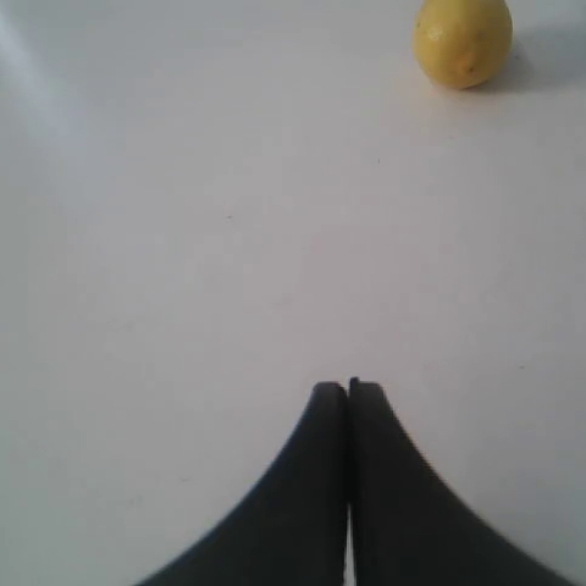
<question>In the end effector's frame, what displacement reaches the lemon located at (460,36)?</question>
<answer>0.063 metres right, 0.074 metres up and 0.242 metres forward.</answer>
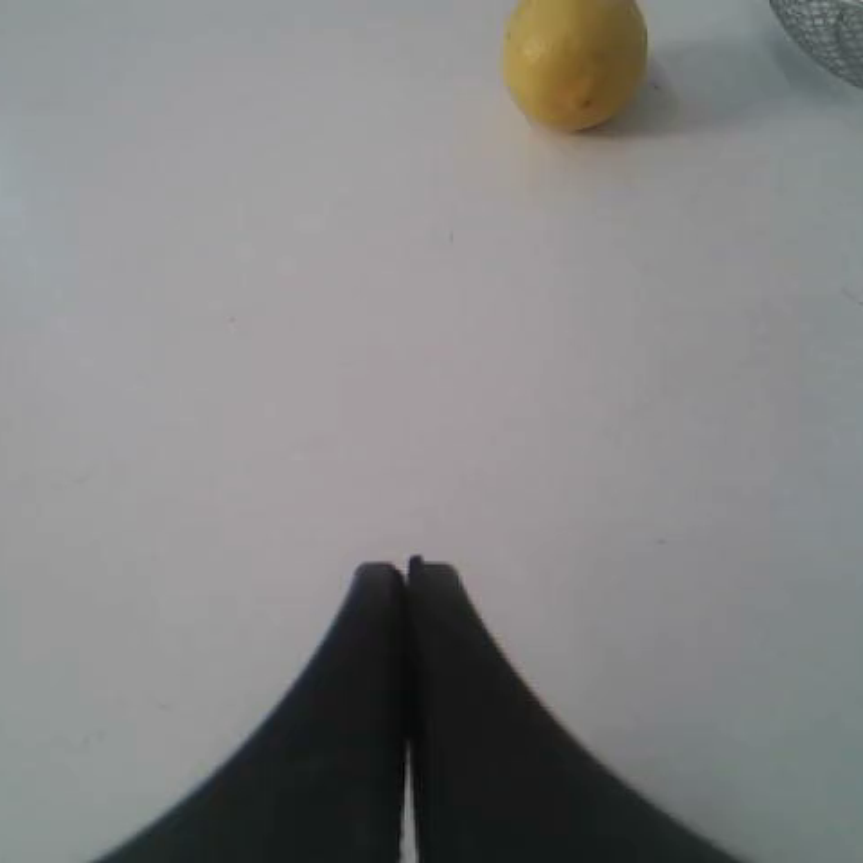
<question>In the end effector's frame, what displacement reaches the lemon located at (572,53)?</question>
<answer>0.063 metres right, 0.074 metres up and 0.242 metres forward.</answer>
